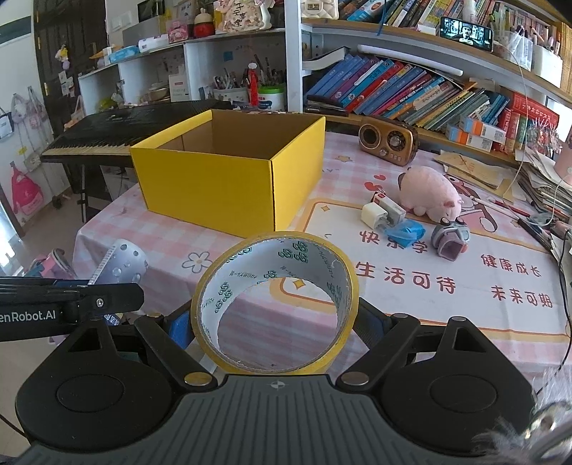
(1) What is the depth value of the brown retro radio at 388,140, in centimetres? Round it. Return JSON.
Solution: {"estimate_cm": 52}
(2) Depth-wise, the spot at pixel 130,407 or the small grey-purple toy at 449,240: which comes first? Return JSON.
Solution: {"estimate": "spot at pixel 130,407"}
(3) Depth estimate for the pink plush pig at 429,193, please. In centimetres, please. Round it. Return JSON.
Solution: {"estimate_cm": 35}
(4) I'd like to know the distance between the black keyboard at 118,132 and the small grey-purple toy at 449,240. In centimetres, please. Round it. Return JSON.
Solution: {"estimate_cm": 97}
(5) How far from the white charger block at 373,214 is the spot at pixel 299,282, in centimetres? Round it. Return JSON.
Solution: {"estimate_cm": 15}
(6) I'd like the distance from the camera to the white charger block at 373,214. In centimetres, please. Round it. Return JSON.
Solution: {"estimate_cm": 36}
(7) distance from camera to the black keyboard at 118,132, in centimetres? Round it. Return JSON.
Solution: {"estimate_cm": 76}
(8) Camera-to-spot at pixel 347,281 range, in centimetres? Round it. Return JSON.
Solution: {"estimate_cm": 12}
